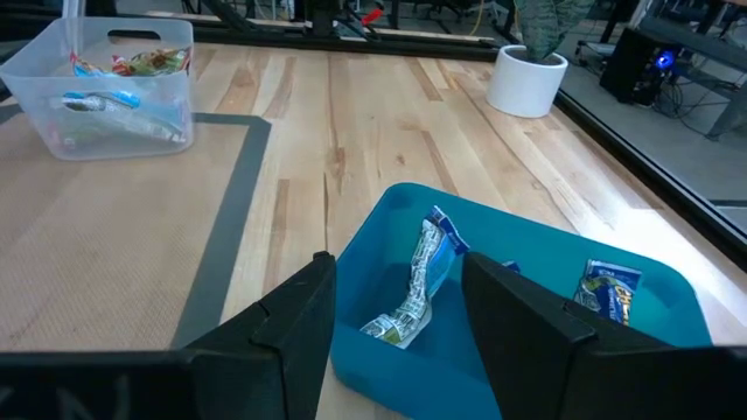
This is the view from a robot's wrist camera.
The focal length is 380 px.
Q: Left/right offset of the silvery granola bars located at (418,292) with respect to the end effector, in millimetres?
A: 18mm to the right
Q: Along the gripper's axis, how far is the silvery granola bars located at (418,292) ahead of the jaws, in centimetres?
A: 9.8cm
